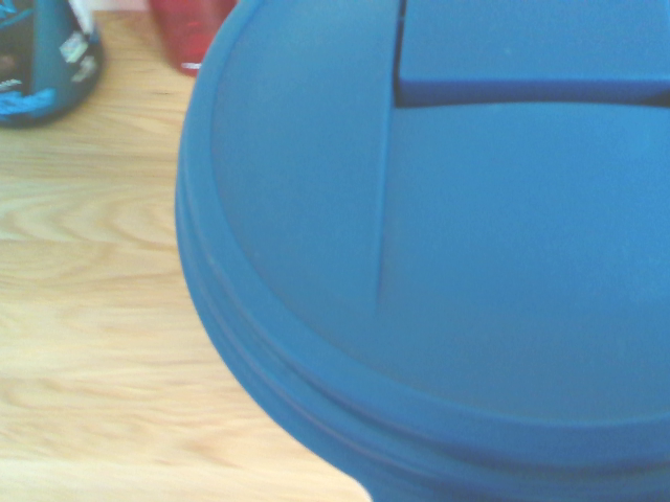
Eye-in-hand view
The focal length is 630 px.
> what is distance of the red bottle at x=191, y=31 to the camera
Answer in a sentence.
I'd say 490 millimetres.
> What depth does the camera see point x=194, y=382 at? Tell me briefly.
About 397 millimetres.
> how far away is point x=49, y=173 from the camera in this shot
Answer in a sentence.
I'd estimate 473 millimetres.
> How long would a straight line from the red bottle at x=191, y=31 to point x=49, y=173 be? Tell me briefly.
About 150 millimetres apart.
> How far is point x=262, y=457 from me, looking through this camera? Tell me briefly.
375 millimetres.
